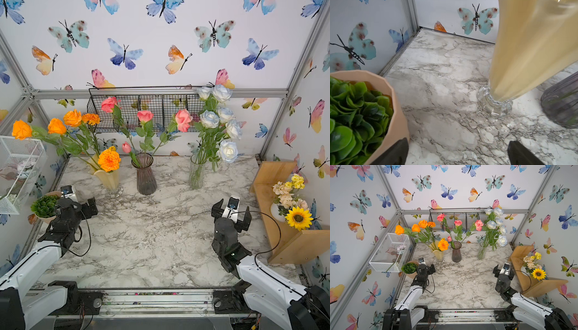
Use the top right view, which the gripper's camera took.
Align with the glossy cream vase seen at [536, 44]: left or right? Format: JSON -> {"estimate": "right"}
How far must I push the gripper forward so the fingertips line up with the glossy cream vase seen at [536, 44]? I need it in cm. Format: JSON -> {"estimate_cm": 4.8}
